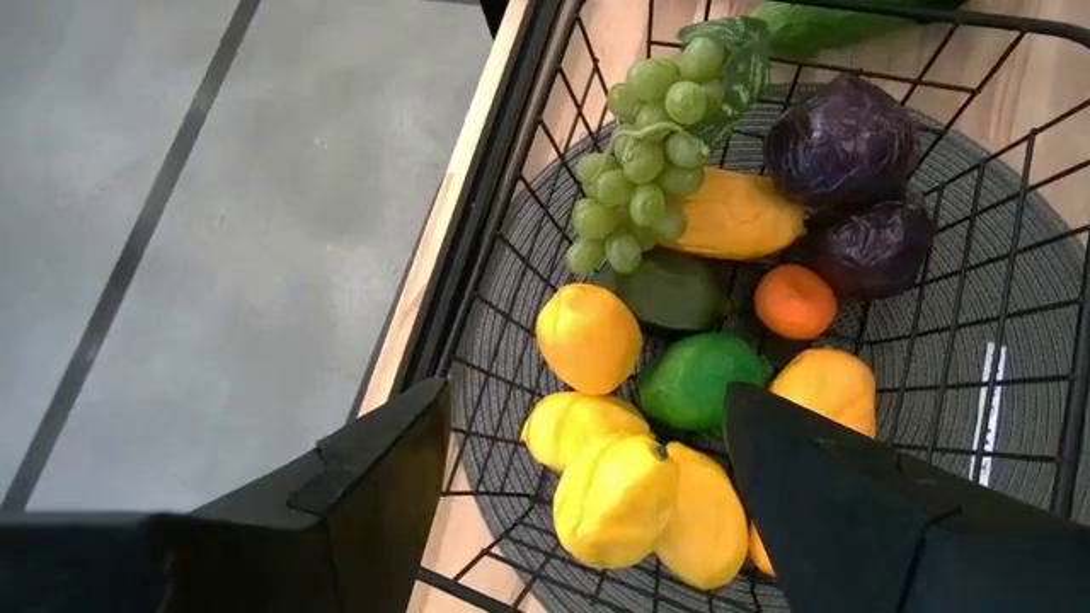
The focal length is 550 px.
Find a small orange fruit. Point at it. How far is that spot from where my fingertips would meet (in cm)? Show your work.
Where the fingertips would meet: at (599, 407), depth ~ 11.0 cm
Small orange fruit: at (792, 297), depth ~ 29.5 cm
Ahead = object depth - fingertip depth = 29.5 - 11.0 = 18.5 cm
Right of the fingertips ~ 12.1 cm
Down from the fingertips ~ -2.7 cm
Total distance = sqrt(ahead**2 + right**2 + down**2) = sqrt(18.5**2 + 12.1**2 + (-2.7)**2) = 22.3 cm
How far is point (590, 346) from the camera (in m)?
0.273
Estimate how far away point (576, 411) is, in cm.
28.8
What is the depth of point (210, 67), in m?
1.639
